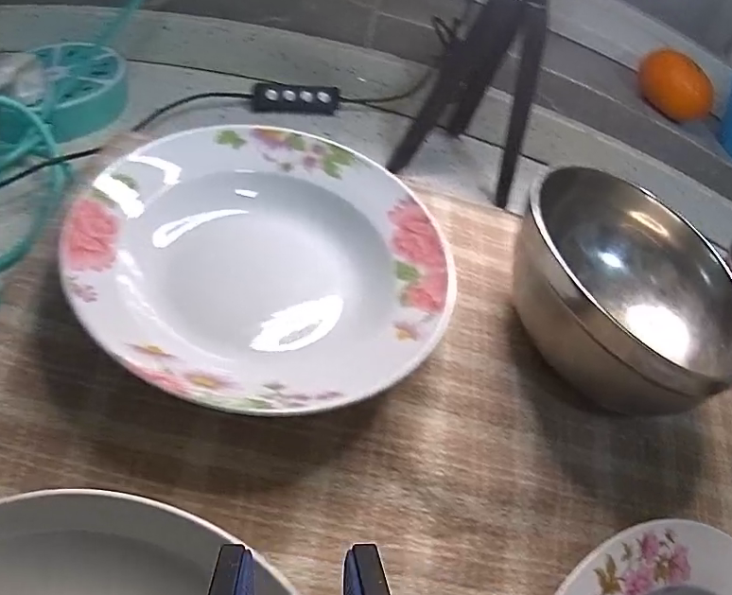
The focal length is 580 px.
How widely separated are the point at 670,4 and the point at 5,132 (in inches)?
24.59

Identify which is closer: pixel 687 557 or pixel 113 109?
pixel 687 557

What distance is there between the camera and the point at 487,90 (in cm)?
43.5

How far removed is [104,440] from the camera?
0.692ft

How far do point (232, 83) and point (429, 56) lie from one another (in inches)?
6.49

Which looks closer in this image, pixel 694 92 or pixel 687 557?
pixel 687 557

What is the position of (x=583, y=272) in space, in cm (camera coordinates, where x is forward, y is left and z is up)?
(31.1, -12.1, 1.7)

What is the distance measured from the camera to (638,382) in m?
0.235

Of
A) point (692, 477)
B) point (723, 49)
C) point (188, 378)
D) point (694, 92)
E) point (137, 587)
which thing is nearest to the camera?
point (137, 587)

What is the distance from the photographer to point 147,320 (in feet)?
0.770

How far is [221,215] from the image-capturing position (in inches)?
11.66

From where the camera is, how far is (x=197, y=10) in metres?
0.440

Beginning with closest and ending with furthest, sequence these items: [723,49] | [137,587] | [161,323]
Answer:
[137,587] → [161,323] → [723,49]

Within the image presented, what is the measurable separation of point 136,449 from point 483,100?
1.291 ft

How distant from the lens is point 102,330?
0.206 meters

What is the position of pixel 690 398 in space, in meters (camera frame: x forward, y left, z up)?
(0.236, -0.151, -0.039)

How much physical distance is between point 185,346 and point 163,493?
6.2 centimetres

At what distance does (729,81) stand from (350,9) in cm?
42.1

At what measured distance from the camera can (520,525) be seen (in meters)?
0.236

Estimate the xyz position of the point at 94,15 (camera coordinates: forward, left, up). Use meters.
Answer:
(0.428, 0.223, 0.259)

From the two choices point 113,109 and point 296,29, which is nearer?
point 113,109

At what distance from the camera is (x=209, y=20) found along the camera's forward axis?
44.1 centimetres

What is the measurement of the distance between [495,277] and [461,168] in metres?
0.156
